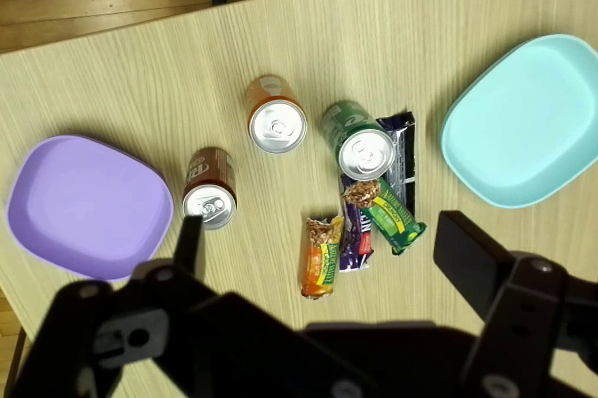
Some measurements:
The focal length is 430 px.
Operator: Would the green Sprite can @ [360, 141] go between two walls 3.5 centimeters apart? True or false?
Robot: false
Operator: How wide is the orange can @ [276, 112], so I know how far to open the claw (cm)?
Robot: 5.1 centimeters
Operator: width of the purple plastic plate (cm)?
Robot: 18.5 centimeters
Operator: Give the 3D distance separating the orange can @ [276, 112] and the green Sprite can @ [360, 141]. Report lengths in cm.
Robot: 8.7 centimeters
